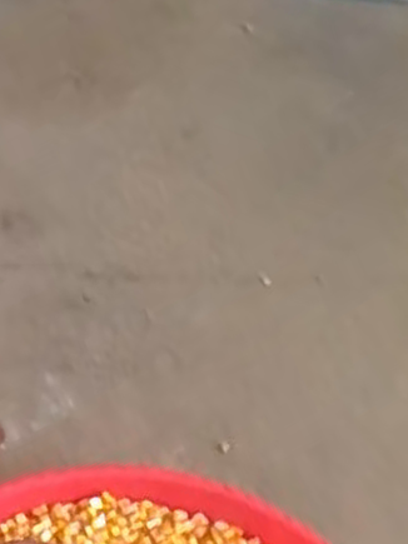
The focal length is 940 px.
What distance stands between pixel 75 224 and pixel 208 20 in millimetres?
326

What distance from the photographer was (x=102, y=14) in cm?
110.0

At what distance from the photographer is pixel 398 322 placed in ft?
2.942

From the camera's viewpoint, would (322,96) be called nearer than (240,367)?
No

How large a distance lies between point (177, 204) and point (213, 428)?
0.230 meters

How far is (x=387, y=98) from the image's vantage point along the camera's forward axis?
3.474 ft

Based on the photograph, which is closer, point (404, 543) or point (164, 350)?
point (404, 543)

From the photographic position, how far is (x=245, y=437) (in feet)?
2.644

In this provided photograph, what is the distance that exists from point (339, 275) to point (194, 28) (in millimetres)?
355

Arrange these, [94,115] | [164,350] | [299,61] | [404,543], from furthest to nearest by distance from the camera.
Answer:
[299,61], [94,115], [164,350], [404,543]

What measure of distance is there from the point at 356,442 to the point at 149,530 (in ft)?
0.671

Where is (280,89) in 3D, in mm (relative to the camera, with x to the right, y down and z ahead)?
(81, -194, 1032)

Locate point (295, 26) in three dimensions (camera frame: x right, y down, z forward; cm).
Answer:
(10.3, -27.9, 111.1)

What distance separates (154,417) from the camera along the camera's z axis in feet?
2.662

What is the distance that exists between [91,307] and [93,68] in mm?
290

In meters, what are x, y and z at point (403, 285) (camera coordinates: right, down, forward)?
(0.190, 0.014, 0.922)

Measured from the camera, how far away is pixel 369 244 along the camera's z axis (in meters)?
0.935

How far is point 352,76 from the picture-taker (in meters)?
1.074

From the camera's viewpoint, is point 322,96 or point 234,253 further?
point 322,96

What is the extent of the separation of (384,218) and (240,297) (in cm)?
17.9

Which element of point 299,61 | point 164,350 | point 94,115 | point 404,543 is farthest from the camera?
point 299,61

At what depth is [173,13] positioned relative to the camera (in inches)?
43.43

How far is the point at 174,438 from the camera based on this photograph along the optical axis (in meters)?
0.801
